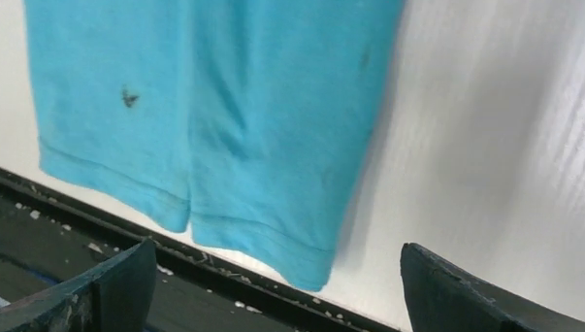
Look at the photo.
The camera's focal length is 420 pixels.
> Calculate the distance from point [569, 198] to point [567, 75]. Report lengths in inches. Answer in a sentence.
The distance is about 1.8 inches.
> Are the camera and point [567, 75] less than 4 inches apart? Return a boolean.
False
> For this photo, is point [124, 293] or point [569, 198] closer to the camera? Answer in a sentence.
Pretty sure it's point [124, 293].
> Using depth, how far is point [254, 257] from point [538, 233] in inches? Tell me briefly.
About 5.3 inches.
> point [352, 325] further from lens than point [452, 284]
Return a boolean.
True
